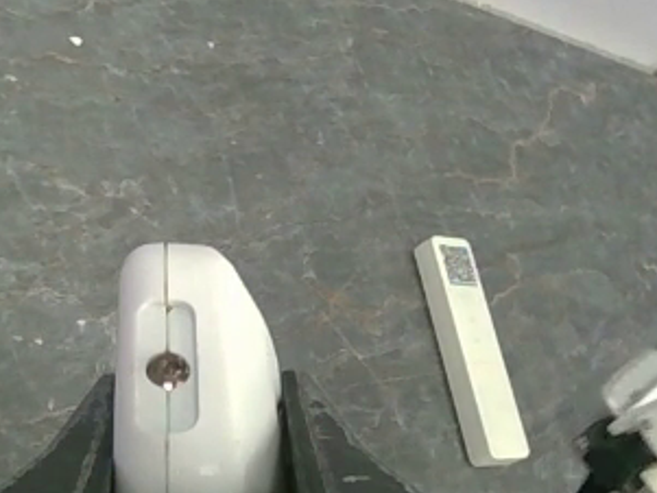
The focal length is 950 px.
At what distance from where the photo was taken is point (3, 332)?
17.17 inches

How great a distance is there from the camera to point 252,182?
22.79 inches

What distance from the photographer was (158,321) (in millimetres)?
114

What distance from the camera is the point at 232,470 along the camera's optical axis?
107mm

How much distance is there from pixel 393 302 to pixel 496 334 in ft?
0.29

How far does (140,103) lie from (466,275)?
0.776 ft

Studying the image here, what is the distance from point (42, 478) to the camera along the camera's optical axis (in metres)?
0.10

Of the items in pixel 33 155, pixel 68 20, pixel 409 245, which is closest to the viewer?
pixel 33 155

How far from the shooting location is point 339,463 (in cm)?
10.5

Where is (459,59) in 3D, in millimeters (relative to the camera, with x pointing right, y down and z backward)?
(101, -148, -773)

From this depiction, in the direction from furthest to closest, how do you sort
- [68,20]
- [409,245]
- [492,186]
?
[492,186], [409,245], [68,20]

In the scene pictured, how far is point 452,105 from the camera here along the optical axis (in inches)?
29.11

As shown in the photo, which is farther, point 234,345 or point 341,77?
point 341,77

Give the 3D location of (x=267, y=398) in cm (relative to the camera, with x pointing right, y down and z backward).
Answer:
(-0.8, 1.9, -11.5)

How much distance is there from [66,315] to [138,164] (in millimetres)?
109

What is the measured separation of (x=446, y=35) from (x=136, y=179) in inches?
13.67

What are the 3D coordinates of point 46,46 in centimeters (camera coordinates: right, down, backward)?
(-16.2, -11.4, -52.8)

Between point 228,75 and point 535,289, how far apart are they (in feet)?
0.90

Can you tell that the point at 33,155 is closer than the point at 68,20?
Yes

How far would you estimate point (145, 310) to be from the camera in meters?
0.11

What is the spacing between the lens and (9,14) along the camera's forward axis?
522 millimetres

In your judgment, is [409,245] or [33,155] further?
[409,245]

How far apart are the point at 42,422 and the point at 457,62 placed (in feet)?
1.55
